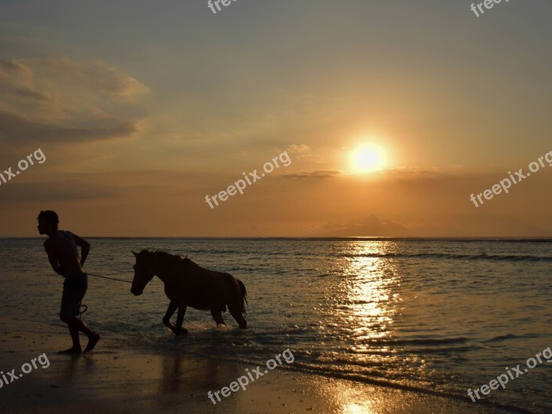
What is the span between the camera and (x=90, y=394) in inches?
258

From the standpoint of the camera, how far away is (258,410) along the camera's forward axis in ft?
20.3

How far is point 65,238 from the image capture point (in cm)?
885

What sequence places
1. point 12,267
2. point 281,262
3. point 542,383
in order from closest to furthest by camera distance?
1. point 542,383
2. point 12,267
3. point 281,262

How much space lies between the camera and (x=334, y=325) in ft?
43.0

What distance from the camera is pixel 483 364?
29.2 ft

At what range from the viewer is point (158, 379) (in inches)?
298

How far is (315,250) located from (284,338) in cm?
6594

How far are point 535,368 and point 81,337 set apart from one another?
28.6ft

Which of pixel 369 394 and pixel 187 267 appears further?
pixel 187 267

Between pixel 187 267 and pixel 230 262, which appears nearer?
pixel 187 267

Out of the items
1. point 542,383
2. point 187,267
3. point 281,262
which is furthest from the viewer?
point 281,262

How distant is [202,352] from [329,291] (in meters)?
12.0

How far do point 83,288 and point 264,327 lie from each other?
507 centimetres

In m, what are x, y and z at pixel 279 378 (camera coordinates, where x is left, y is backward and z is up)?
(-0.05, -7.89, -2.58)

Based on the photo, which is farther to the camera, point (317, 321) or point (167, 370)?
point (317, 321)

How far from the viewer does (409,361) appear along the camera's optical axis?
9131 mm

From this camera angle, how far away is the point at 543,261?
1622 inches

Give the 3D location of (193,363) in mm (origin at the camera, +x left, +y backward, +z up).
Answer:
(1403, -8920, -2662)

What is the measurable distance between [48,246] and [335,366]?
521 cm

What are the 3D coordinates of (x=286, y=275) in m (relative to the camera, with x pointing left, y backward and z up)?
(-0.57, -29.52, -3.85)

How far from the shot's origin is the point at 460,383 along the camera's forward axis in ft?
25.5

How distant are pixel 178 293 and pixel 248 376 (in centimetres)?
390
